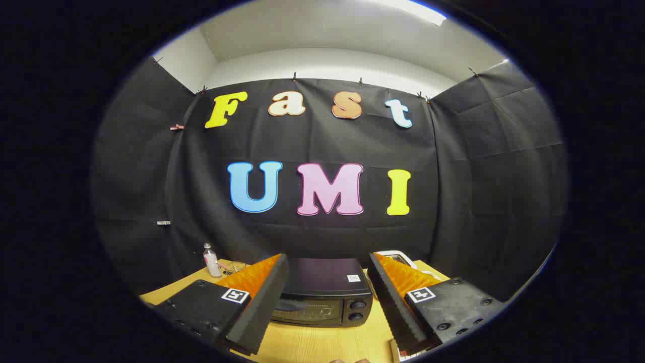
Prompt: The spot at pixel x=393, y=256 is how far from the camera in centimetres?
Response: Approx. 53.9 cm.

Prompt: How far back from the lens is the spot at pixel x=356, y=240 in centimetres?
Response: Approx. 85.5 cm.

Prompt: Are the camera and the spot at pixel x=279, y=205 separated by more than 30 cm?
Response: Yes.

Prompt: Which is closest to the camera between the spot at pixel x=341, y=285 and the spot at pixel x=414, y=120?
Response: The spot at pixel x=341, y=285.

Prompt: Find the real distance, not the image one, between the spot at pixel x=314, y=126 and the spot at pixel x=341, y=285. Answer in centimetres.
Response: Approx. 88.6 cm.

Prompt: The spot at pixel x=225, y=103 closer than 160 cm to the lens?
Response: Yes.

